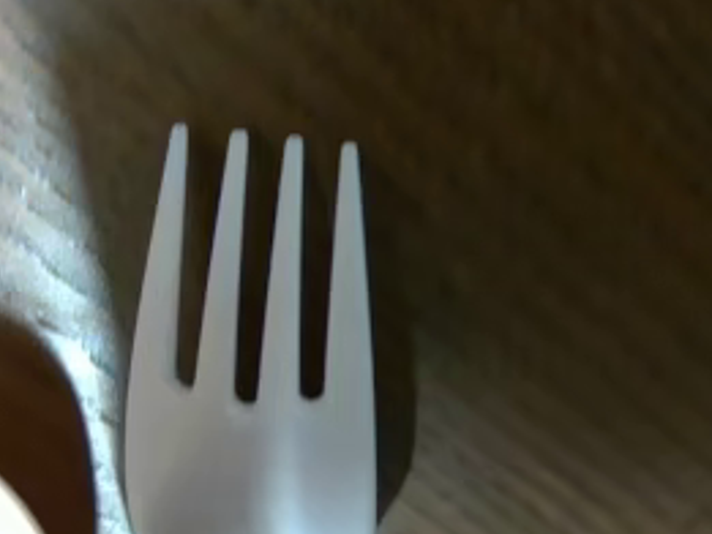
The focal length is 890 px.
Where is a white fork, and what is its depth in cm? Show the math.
Position in the image: (249, 472)
Endpoints: (126, 480), (372, 480)
Size in the image = 372 - 126 = 246 px
Physical size ≈ 2.5 cm
Distance from the camera = focal length * physical size / size in the image = 890 * 2.5 / 246 = 9.0 cm
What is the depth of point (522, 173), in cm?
8.3
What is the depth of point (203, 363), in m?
0.086
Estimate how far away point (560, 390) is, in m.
0.095
